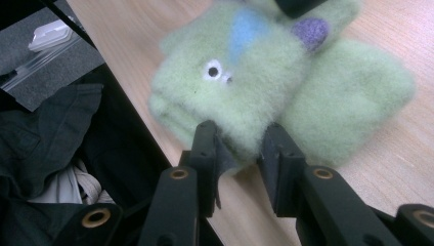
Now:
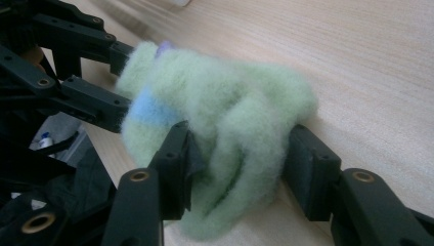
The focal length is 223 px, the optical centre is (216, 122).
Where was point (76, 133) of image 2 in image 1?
[12, 73]
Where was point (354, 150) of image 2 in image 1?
[411, 127]
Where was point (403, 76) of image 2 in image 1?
out of view
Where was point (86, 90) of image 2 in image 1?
moved
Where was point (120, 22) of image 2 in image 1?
out of view
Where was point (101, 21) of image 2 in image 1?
out of view
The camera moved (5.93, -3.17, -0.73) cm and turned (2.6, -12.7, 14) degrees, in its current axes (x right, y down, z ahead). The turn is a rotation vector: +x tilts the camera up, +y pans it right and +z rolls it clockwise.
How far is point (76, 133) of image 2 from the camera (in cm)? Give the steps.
Match in image 1: (12, 73)
Lens distortion: small
Corrected for the turn = (12, 73) rotated by (-2.6, 12.7, -14) degrees = (85, 127)
Shift in x = 85 - 76 = 9 px, too small to triangulate
Depth by eye ≈ 133.5 cm
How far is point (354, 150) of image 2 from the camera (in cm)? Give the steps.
Match in image 1: (411, 127)
Lens distortion: small
Corrected for the turn = (411, 127) rotated by (-2.6, 12.7, -14) degrees = (515, 73)
Shift in x = 515 - 354 = 161 px
Pixels from centre = 515 - 216 = 299 px
Depth = (focal length * move right - pixels from centre * move ahead) / shift = (223 * 5.93 - 299 * (-0.73)) / 161 = (1322.39 - (-218.27)) / 161 = 1540.66 / 161 = 9.6 cm
